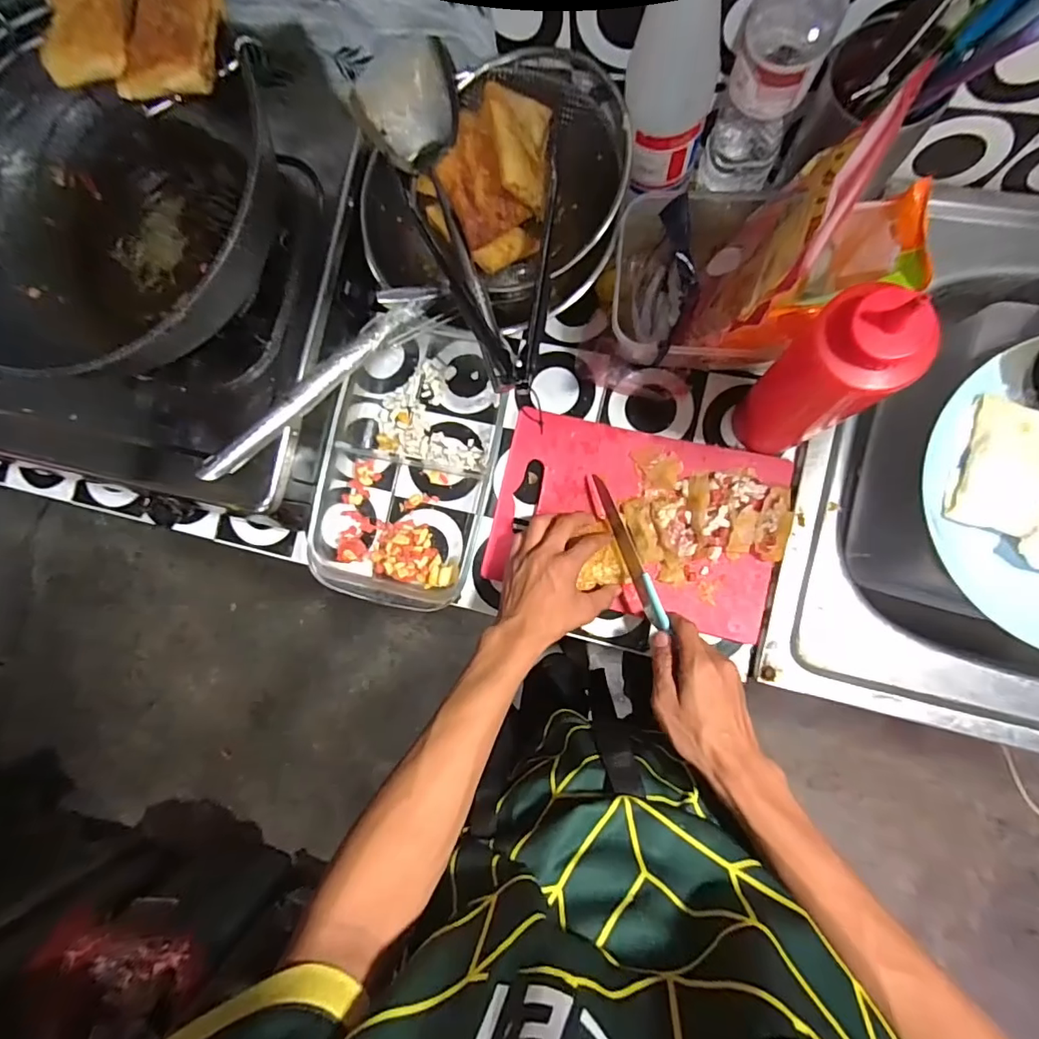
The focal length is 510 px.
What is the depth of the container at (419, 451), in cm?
53.5
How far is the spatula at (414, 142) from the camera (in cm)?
45.2
